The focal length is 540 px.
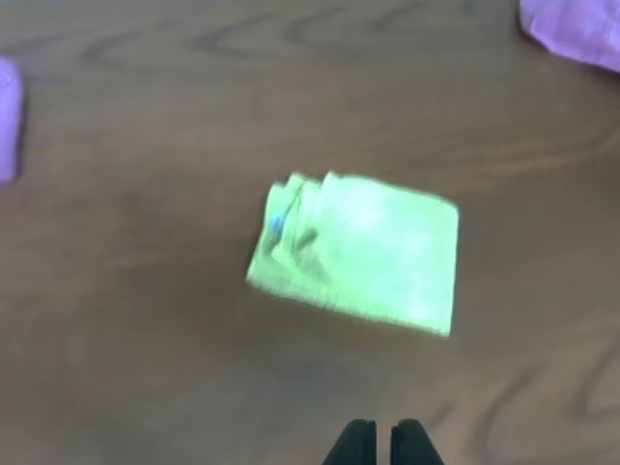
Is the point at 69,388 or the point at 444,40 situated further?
the point at 444,40

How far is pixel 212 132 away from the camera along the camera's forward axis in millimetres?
517

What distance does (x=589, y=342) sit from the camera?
43.4cm

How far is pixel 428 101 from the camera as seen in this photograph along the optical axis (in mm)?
573

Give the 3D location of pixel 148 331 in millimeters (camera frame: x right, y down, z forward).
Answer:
(-117, 73, 409)

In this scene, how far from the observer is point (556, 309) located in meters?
0.448

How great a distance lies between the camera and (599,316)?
449 mm

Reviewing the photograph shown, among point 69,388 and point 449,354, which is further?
point 449,354

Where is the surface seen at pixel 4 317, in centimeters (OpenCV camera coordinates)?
(-21.5, 6.1, 40.5)

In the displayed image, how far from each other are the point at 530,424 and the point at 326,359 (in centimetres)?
16.7

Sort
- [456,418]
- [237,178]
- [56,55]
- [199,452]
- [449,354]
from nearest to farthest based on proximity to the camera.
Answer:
[199,452] → [456,418] → [449,354] → [237,178] → [56,55]

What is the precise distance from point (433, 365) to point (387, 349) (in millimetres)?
39

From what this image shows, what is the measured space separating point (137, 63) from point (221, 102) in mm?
94

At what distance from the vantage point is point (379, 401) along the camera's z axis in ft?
1.289

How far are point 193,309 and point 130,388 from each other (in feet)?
0.232

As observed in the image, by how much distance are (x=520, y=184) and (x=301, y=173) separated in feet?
0.724

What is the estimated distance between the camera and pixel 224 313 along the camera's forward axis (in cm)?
42.1

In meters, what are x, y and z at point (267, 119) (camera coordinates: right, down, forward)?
(-0.039, -0.110, 0.533)

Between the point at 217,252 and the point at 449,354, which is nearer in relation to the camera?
the point at 449,354

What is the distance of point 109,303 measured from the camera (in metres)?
0.418

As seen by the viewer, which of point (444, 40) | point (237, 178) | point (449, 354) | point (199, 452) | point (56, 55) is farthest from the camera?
point (444, 40)

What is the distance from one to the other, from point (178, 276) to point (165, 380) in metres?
0.083

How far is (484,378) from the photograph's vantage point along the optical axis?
40.9cm
